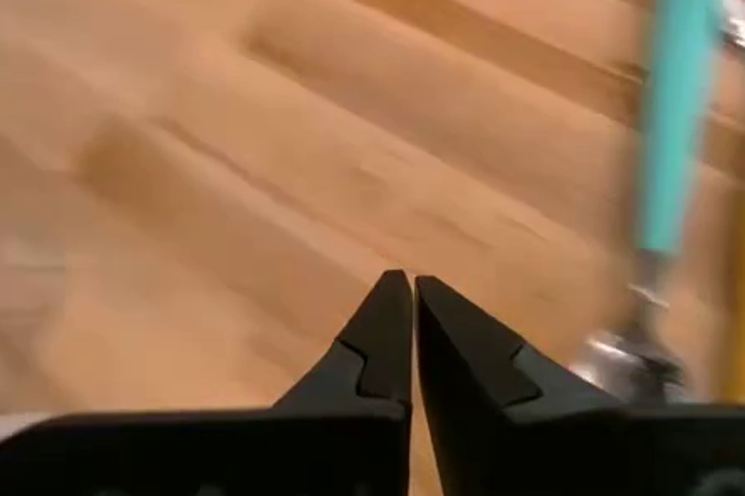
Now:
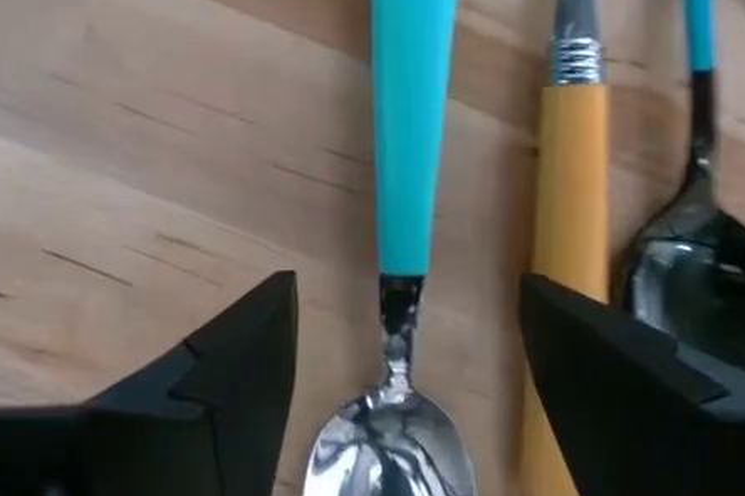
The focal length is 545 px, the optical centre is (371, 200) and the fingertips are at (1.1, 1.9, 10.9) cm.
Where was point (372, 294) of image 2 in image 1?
[627, 267]
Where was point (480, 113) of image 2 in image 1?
[710, 167]
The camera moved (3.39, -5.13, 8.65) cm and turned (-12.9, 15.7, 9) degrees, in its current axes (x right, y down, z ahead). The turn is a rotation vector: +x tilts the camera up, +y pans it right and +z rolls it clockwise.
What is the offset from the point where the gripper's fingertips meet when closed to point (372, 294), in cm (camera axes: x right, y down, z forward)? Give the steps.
Same point in image 1: (627, 267)
Lens distortion: small
Without the rotation = (627, 267) rotated by (12.9, -15.7, -9) degrees = (460, 117)
Parallax in y = 117 - 294 = -177 px
Pixels from centre = 117 - 200 = -83 px
Depth = (focal length * move down - pixels from centre * move ahead) / parallax = (545 * (-5.13) - (-83) * 8.65) / (-177) = (-2795.85 - (-717.95)) / (-177) = -2077.9 / (-177) = 11.7 cm
Right of the camera = (x - centre x) * depth / focal length = (372 - 371) * 11.7 / 545 = 0.0 cm
Down from the camera = (y - centre y) * depth / focal length = (294 - 200) * 11.7 / 545 = 2.0 cm
Offset = (right, down, depth) - fingertips = (0.0, 2.0, 11.7) - (1.1, 1.9, 10.9) = (-1.1, 0.1, 0.8) cm
Would closing now pinch that exact spot? maybe
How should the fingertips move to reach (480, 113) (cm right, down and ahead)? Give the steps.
Same point in image 1: (710, 167)
Lens distortion: small
Without the rotation = (710, 167) rotated by (12.9, -15.7, -9) degrees = (522, 13)
Parallax in y = 13 - 113 = -100 px
Pixels from centre = 13 - 200 = -187 px
Depth = (focal length * move down - pixels from centre * move ahead) / parallax = (545 * (-5.13) - (-187) * 8.65) / (-100) = (-2795.85 - (-1617.55)) / (-100) = -1178.3 / (-100) = 11.8 cm
Right of the camera = (x - centre x) * depth / focal length = (480 - 371) * 11.8 / 545 = 2.4 cm
Down from the camera = (y - centre y) * depth / focal length = (113 - 200) * 11.8 / 545 = -1.9 cm
Offset = (right, down, depth) - fingertips = (2.4, -1.9, 11.8) - (1.1, 1.9, 10.9) = (1.3, -3.8, 0.9) cm
Would closing now pinch that exact spot? no
